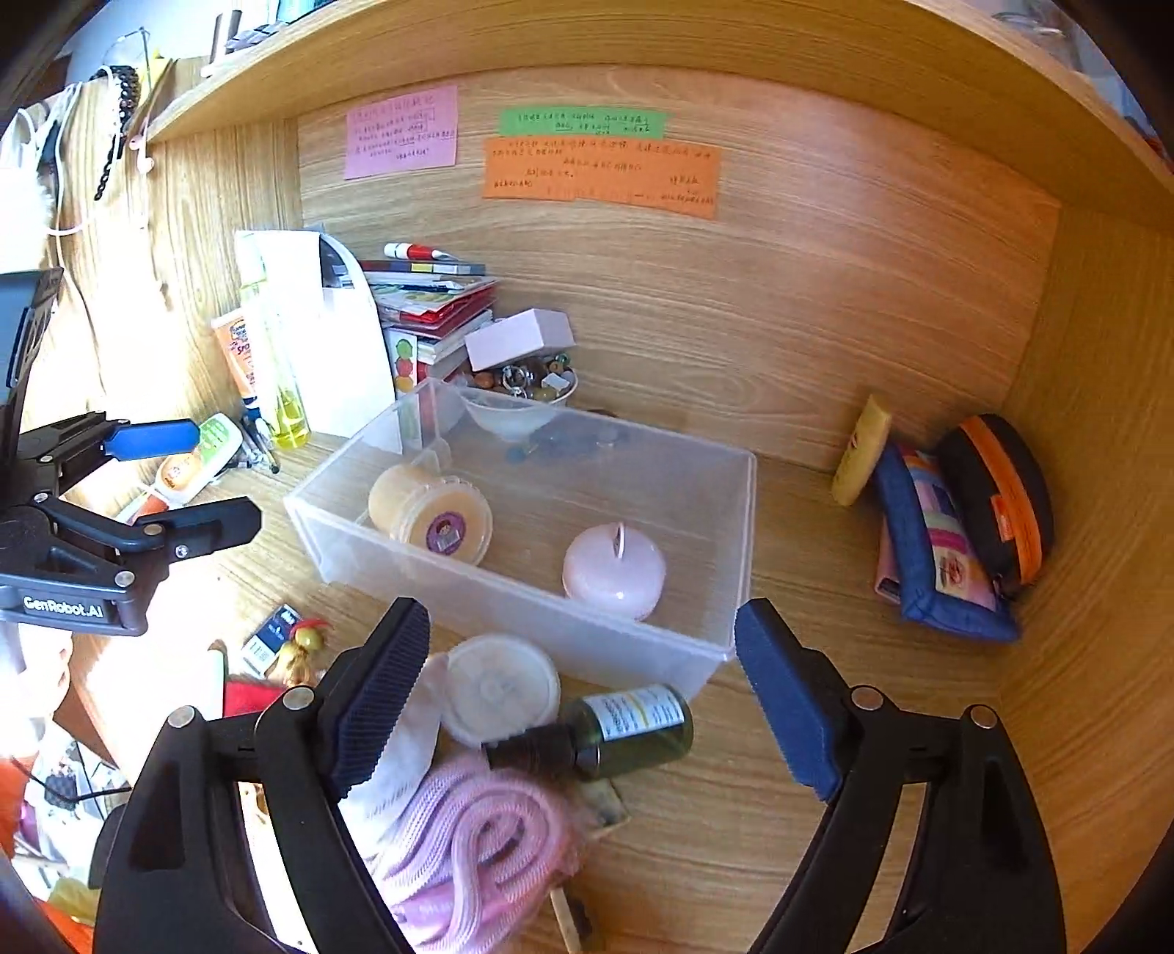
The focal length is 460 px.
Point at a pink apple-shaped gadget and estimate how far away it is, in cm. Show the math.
Pixel: (614, 571)
Endpoints: (566, 552), (664, 583)
Apparent size = sqrt((664 - 566)**2 + (583 - 552)**2) = 103 px
Real size ~ 6.0 cm
Distance = focal length * real size / apparent size = 460 * 6.0 / 103 = 26.8 cm
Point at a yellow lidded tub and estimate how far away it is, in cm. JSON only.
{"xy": [428, 514], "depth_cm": 24.4}
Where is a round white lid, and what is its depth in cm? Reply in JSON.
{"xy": [500, 689], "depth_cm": 20.4}
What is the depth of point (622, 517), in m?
0.34
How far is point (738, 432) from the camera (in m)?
0.42
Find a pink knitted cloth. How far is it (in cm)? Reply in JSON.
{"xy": [469, 843], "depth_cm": 14.7}
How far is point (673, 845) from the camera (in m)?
0.17
